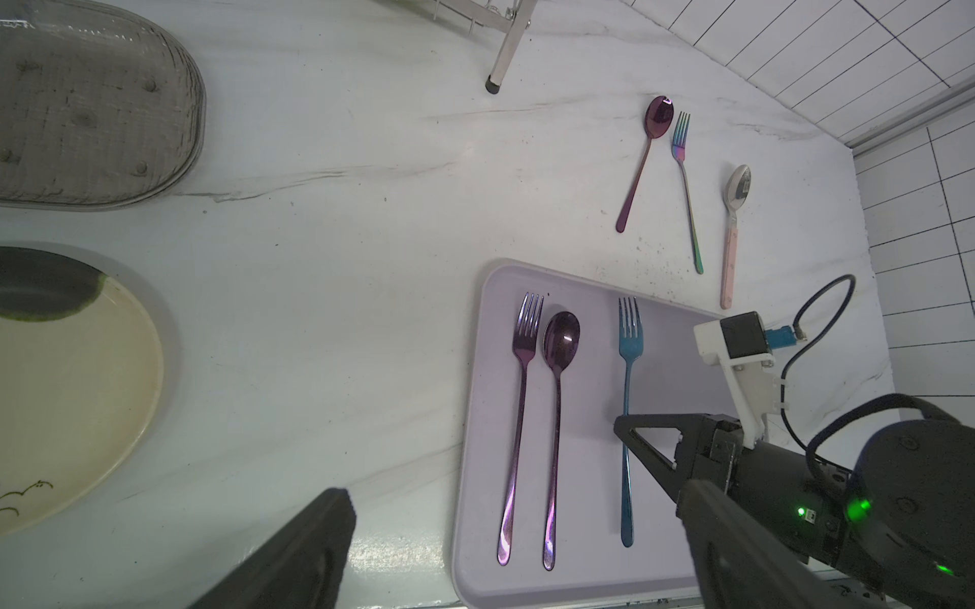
**Question:** Side of the blue fork at (631, 328) with respect to the end effector: left or right?
**Answer:** Right

**Question:** From this vantage point, how far off is the blue fork at (631, 328) (centimeters)? A rough figure will do. Say it as you would aloud.
**Answer:** Thirty-eight centimetres

